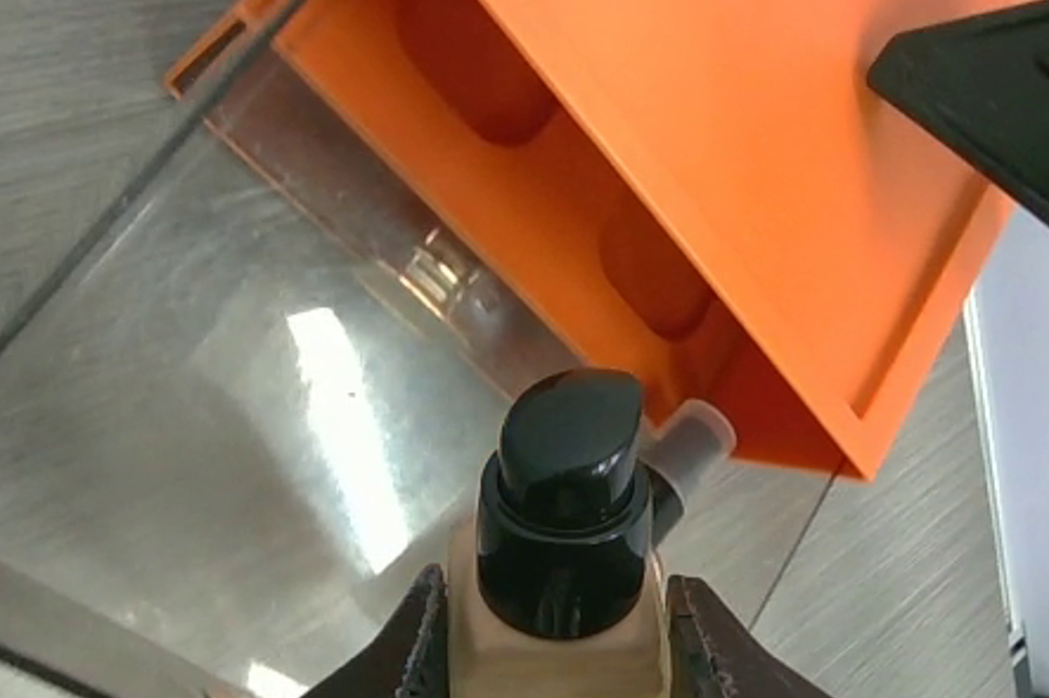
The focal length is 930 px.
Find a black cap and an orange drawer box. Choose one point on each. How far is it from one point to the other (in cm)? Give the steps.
Black cap: at (562, 514), depth ≈ 11.5 cm
Orange drawer box: at (616, 88), depth ≈ 16.8 cm
Offset in the image plane ≈ 7.5 cm
Depth offset = 16.8 − 11.5 = 5.3 cm
Total distance = √(offset in the image plane² + depth offset²) = √(7.5² + 5.3²) = 9.2 cm
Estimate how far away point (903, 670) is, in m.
0.508
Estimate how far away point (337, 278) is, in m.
0.291
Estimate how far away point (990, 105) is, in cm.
19.6
